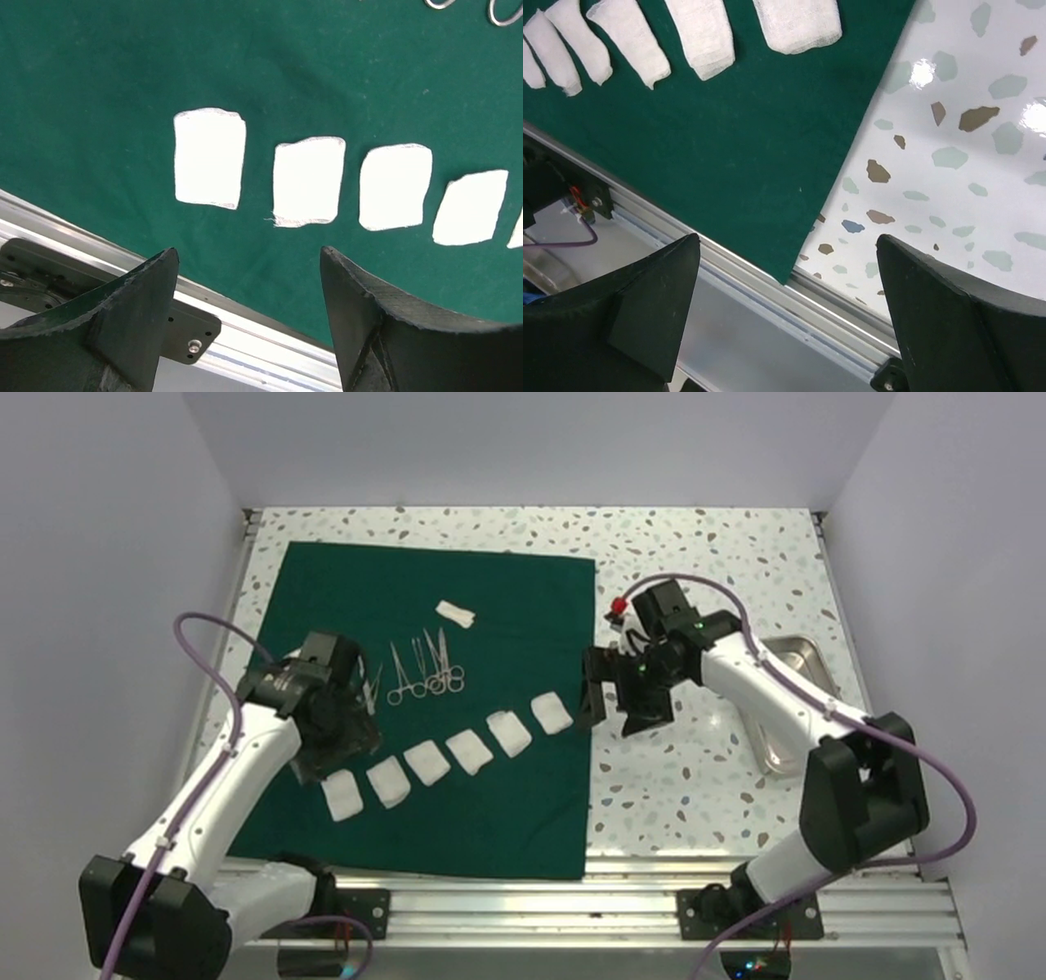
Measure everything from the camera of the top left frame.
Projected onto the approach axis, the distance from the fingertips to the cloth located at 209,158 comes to nine centimetres.
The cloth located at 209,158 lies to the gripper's left.
